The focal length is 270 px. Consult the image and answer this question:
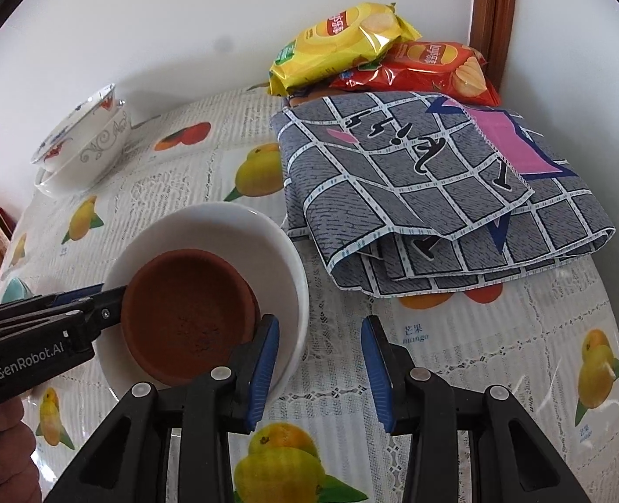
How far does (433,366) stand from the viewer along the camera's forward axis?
0.14 m

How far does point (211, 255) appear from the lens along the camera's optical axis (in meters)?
0.13

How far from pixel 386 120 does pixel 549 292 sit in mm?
190

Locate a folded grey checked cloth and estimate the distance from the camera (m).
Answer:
(437, 191), 0.167 m

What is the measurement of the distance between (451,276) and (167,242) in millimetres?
175

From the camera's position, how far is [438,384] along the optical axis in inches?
2.69

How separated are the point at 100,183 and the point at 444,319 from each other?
0.43m

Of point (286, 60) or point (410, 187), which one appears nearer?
point (410, 187)

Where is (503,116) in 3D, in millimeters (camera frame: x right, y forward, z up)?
(189, 190, 134)

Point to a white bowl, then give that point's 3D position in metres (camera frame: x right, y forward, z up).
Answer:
[222,226], at (-0.048, 0.145, 0.014)

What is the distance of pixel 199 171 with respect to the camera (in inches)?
10.00

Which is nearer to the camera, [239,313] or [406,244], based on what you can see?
[239,313]

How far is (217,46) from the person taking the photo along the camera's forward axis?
1.022ft

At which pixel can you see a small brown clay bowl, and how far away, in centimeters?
[187, 310], 12.7 centimeters

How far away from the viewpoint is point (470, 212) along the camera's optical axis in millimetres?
156

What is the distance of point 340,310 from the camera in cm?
16.3

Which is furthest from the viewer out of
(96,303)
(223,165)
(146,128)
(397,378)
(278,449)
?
(146,128)

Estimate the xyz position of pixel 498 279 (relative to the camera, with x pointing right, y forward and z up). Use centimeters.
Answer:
(12.7, 15.0, -1.9)

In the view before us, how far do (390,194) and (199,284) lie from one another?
4.64 inches

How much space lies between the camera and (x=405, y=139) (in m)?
0.19
